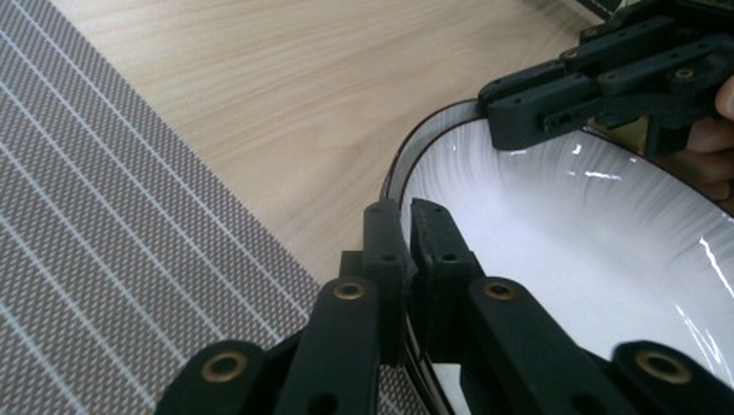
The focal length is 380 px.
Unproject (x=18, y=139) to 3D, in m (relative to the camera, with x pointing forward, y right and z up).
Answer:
(0.137, -0.128, 0.025)

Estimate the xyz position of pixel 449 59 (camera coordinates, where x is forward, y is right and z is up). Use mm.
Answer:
(264, 57, 104)

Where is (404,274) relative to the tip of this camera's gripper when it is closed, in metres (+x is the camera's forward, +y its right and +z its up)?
(-0.034, -0.002, -0.007)

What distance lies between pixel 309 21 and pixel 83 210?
0.552ft

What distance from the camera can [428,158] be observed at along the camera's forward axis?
16.1cm

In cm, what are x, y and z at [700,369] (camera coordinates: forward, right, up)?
(5.4, 4.8, -2.3)

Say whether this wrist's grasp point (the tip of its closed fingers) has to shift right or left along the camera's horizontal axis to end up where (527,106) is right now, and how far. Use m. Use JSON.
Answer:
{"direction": "right", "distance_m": 0.056}

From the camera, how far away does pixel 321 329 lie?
0.062 m

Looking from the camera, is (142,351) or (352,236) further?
(352,236)

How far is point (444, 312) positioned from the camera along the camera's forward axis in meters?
0.080

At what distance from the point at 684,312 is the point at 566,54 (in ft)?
0.452

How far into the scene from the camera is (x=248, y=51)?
0.663 ft

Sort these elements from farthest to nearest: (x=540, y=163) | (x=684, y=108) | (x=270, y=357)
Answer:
(x=540, y=163)
(x=684, y=108)
(x=270, y=357)

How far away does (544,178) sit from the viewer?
19.5 cm

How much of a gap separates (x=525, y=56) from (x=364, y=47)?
5.92 inches

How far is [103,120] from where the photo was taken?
0.152 meters

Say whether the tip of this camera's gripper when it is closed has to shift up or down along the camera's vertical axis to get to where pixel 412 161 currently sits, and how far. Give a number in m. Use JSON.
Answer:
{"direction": "up", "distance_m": 0.026}

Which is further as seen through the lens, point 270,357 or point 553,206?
point 553,206

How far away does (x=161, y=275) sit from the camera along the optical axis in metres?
0.128

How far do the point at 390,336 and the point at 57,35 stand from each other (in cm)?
19.7

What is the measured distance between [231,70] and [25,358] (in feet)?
0.472

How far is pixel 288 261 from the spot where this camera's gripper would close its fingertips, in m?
0.054

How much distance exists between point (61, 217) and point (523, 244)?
0.190 meters

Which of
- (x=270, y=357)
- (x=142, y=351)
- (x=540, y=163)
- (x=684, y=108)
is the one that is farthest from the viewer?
(x=540, y=163)

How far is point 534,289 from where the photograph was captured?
17.2 centimetres

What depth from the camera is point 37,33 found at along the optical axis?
0.538 ft

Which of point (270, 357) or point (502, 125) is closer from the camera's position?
point (270, 357)
